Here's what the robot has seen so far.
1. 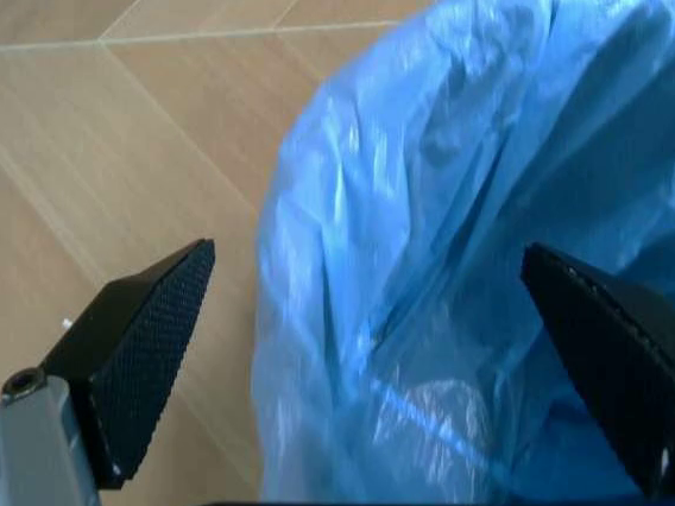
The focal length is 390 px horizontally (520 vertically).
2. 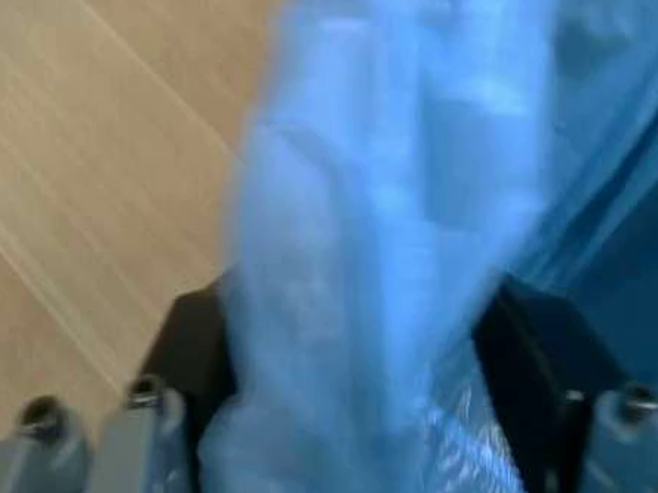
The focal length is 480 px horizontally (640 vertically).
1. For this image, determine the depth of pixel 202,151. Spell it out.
thirteen inches
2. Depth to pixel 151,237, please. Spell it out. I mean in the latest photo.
twelve inches
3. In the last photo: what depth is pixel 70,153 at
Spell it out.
thirteen inches
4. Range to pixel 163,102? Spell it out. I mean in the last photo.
thirteen inches
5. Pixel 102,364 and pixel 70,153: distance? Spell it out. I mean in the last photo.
four inches
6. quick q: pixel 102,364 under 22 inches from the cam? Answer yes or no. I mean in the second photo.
yes
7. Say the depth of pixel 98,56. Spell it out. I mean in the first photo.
seventeen inches
